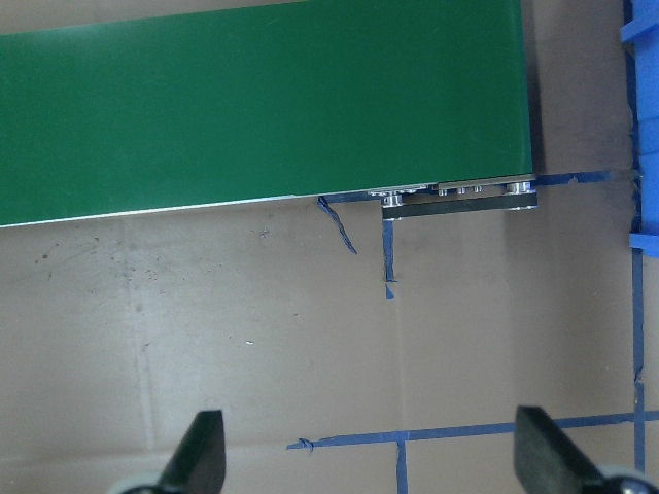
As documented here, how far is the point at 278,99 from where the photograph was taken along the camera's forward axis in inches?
14.86

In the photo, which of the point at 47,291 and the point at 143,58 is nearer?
the point at 143,58

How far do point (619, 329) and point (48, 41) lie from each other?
1.851 ft

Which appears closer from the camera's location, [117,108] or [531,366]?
[117,108]

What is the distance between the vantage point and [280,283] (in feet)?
1.511

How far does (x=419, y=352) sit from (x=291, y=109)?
0.257 m

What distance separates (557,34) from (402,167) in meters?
0.211

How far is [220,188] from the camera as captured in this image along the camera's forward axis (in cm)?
38.2

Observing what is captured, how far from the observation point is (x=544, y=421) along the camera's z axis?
0.132m

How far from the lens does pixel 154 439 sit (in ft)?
1.554

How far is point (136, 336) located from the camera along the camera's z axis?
465mm

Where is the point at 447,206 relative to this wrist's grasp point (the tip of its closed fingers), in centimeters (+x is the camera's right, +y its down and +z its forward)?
(8.3, -9.1, 23.3)

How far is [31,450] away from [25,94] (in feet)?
1.125

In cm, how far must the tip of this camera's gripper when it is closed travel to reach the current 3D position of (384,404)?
32.7

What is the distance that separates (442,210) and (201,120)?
0.680ft

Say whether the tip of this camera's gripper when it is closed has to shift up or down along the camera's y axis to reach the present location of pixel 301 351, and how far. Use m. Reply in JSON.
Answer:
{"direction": "down", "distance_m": 0.044}

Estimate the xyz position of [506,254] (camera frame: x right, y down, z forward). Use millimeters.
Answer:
(167, 7, 458)

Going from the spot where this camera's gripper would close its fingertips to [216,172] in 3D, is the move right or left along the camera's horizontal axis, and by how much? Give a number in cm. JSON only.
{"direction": "left", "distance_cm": 10.3}

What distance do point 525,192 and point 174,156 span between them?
0.280 meters

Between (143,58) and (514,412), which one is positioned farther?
(514,412)

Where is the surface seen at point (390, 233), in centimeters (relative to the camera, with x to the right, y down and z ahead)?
(5.6, -1.3, 45.6)

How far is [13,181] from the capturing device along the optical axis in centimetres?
38.2

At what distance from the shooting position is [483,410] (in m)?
0.470

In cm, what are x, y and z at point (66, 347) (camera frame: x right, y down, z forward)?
(-25.8, 9.8, 46.6)

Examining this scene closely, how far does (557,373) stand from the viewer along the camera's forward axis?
0.467 meters
